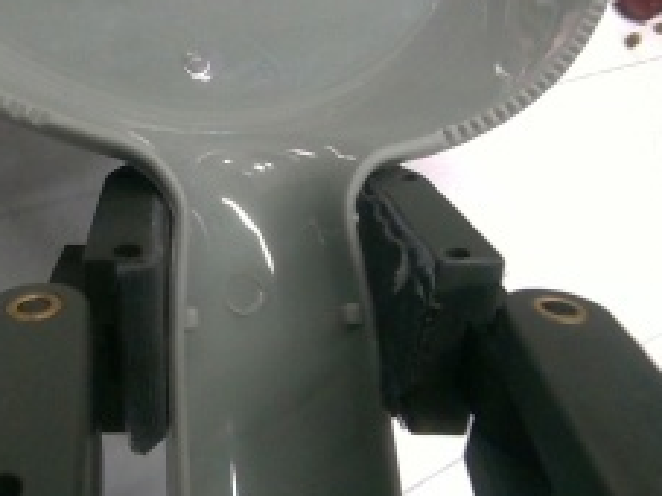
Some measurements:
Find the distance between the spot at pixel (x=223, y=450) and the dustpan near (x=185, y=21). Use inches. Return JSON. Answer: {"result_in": 3.3}
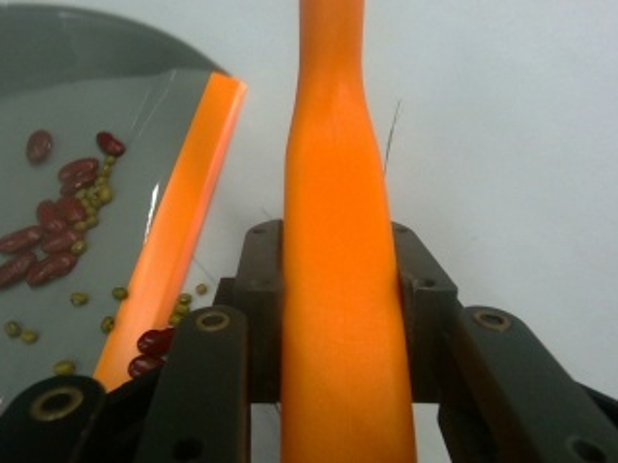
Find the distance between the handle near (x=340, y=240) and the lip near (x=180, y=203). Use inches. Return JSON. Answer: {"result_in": 3.7}
